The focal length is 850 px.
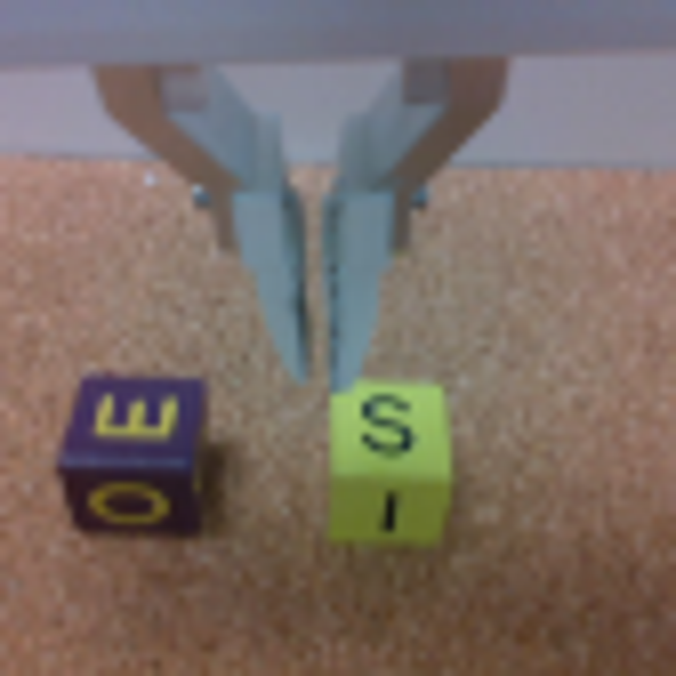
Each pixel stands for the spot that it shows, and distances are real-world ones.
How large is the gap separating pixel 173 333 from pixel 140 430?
0.079m

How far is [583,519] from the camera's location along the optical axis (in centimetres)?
26.3

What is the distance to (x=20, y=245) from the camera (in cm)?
34.0

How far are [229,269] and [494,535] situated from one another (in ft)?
0.487

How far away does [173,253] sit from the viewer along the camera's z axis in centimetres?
34.0

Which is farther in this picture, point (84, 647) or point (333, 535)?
point (333, 535)

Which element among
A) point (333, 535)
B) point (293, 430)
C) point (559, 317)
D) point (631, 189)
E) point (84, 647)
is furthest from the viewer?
point (631, 189)

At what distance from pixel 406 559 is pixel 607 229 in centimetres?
18.7

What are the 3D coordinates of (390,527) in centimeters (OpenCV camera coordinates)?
(1.3, 5.5, 24.6)

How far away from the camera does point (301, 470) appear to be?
270 mm

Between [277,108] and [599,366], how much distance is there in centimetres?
18.3

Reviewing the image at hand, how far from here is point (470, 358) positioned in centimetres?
30.9

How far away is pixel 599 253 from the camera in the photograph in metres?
0.354

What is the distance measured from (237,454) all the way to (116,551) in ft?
0.156

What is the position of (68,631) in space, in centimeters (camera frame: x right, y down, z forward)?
(-7.5, 7.9, 23.0)

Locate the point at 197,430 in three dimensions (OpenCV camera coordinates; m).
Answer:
(-0.042, 0.026, 0.237)

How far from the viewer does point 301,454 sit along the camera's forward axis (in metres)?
0.274

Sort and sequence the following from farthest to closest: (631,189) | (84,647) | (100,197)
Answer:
(631,189)
(100,197)
(84,647)

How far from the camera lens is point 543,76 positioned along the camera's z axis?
0.377m

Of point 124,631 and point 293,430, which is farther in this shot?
point 293,430

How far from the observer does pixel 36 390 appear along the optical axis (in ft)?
0.945

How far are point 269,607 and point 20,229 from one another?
0.197 meters

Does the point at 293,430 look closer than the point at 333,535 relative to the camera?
No
